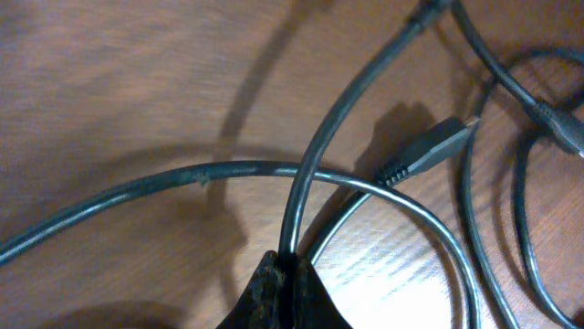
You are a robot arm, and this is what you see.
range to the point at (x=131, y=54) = 114 mm
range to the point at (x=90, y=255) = 103 mm
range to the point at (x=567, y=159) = 174 mm
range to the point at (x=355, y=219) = 132 mm
